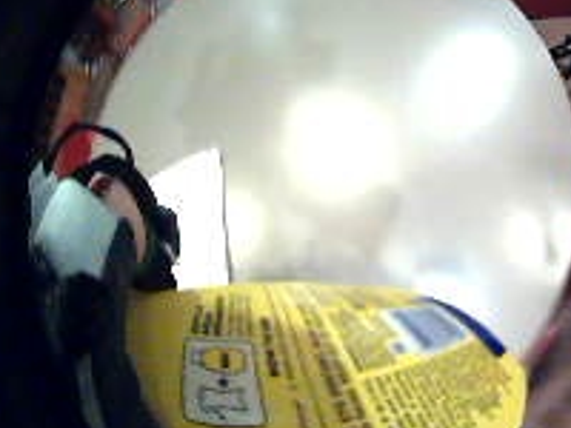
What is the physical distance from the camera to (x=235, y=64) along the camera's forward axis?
0.27 meters

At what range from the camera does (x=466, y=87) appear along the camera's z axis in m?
0.16

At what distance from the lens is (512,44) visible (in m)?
0.13

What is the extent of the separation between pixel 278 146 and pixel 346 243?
118 millimetres

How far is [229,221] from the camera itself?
0.26m

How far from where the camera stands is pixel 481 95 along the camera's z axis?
155 millimetres

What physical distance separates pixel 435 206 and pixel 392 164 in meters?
0.06

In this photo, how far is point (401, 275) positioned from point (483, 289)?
8.6cm

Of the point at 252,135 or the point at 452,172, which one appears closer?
the point at 452,172

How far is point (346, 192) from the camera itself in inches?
8.23

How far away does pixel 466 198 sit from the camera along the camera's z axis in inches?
6.46

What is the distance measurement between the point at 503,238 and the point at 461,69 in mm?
188

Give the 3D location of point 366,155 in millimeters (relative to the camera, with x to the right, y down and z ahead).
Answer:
(73, -54, 202)

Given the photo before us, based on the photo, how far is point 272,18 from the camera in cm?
25.4

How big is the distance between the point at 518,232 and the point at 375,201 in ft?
0.49

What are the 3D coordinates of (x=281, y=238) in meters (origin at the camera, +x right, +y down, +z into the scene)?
(-0.005, 0.023, 0.234)

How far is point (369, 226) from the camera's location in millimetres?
200

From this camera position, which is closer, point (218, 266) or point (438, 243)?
point (438, 243)

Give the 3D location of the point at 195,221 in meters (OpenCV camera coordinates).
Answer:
(-0.107, 0.009, 0.271)

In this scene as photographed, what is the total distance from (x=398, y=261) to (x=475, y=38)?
0.904 ft
